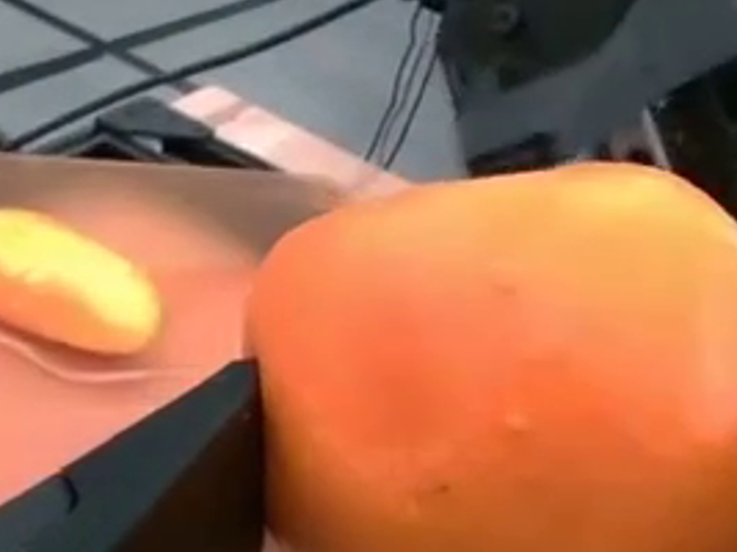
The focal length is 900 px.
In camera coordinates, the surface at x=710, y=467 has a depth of 3 inches.
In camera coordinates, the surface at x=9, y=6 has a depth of 104 inches.
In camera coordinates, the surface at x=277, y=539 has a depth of 4 inches.
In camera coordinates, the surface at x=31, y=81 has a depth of 92 inches.
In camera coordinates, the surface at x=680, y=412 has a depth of 3 inches.
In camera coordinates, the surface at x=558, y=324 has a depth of 3 inches.
